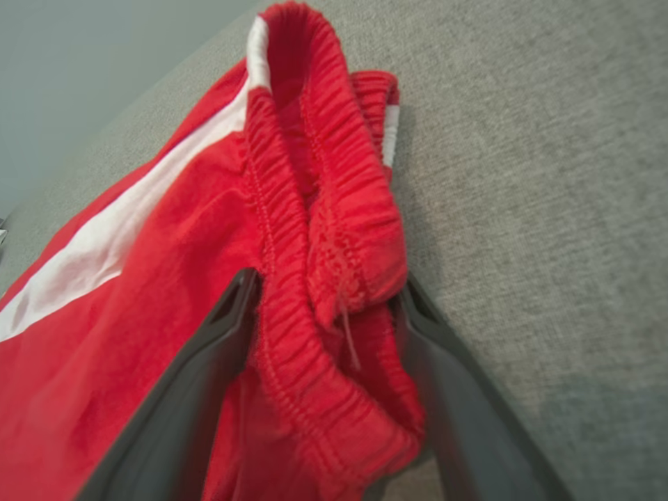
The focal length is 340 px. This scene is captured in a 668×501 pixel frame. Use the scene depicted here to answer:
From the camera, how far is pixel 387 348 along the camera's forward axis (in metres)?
0.09

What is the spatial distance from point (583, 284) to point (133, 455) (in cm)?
9.3

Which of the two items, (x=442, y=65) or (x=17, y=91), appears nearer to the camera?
(x=442, y=65)

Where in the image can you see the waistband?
(309, 229)

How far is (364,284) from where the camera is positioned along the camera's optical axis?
0.08 m

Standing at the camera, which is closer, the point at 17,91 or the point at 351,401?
the point at 351,401

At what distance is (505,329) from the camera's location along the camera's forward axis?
0.261ft

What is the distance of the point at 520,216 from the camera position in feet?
0.28

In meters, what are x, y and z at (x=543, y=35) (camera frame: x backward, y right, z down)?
(-0.099, 0.060, -0.062)

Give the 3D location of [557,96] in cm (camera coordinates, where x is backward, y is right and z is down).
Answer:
(-9.1, 5.8, -4.0)

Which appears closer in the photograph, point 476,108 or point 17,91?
point 476,108

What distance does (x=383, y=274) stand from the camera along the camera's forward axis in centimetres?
8.4

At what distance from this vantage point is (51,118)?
55.0 cm

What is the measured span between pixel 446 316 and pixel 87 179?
0.28 metres

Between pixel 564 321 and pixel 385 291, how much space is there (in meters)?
0.04

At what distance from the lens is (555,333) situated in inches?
2.95

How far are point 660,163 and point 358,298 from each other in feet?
0.24

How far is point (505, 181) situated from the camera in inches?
3.54
